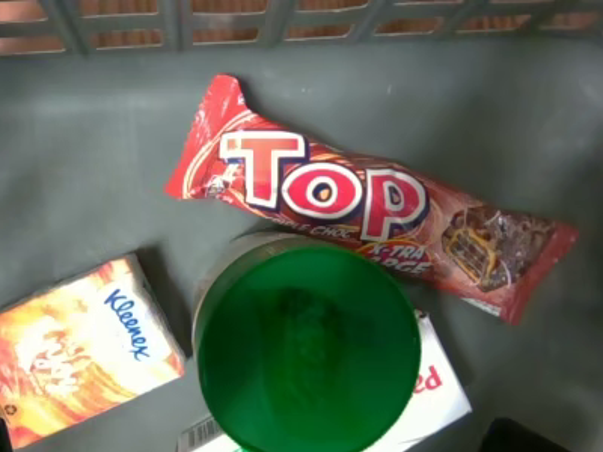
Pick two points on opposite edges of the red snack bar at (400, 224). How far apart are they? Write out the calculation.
Actual size ~ 17.2 cm
Edges: (190, 131), (536, 284)
Size in pixels = sqrt((536 - 190)**2 + (284 - 131)**2) = 378 px
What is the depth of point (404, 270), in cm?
21.5
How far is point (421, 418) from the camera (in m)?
0.21
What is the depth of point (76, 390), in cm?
18.7
